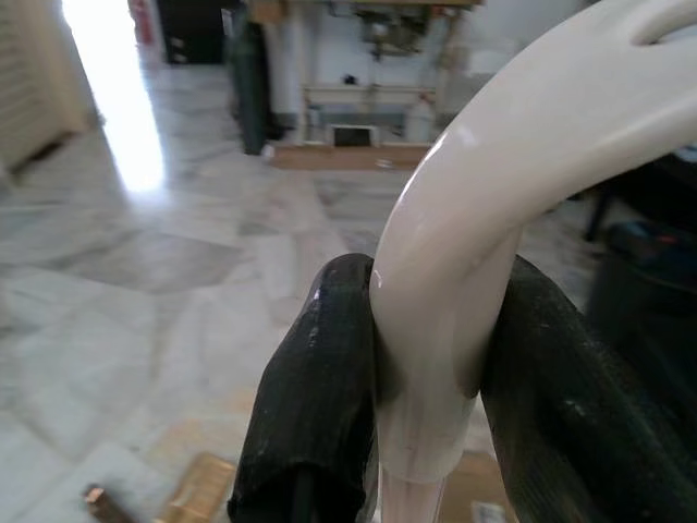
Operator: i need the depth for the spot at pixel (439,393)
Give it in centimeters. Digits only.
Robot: 7.8
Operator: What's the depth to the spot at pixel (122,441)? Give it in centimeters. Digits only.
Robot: 89.6
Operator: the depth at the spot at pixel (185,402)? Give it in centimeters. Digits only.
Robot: 97.1
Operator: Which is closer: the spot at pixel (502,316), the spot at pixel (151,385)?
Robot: spot at pixel (502,316)
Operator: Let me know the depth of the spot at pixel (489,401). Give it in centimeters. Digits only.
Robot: 7.1
